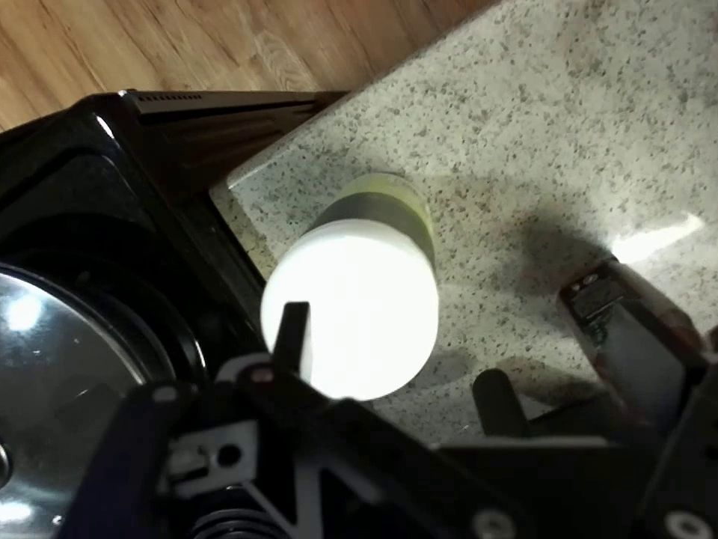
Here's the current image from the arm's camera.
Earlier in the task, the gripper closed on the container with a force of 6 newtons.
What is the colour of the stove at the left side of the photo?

The stove is black.

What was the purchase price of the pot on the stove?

The photo cannot show this.

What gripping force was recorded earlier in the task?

The recorded gripping force was 6 newtons.

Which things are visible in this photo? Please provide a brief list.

Stove, pot with glass lid, white-topped container, speckled countertop, dark packaged item, wooden floor, gripper

Is the point at 480,230 more in the foreground than the white lid at 358,306?

no

Along the viewing direction, how far away is the point at 200,131? Reply in plain English.

The depth is 0.528 m.

